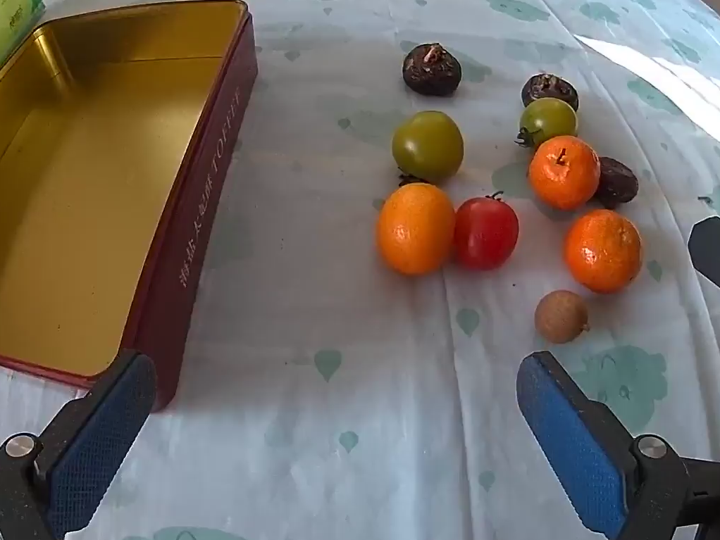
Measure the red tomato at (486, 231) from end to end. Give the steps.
True span ≈ 3.3 cm
Opposite edges: (486, 196), (486, 269)
Span in pixels = 269 − 196 = 73 px
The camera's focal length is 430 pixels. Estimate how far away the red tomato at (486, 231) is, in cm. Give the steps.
Depth = focal length × true span / span in pixels = 430 × 3.3 / 73 = 19.4 cm
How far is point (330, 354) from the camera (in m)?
0.18
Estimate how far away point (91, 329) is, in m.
0.18
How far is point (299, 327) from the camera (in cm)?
18.3
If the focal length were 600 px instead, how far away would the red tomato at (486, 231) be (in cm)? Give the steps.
Depth = focal length × true span / span in pixels = 600 × 3.3 / 73 = 27.1 cm
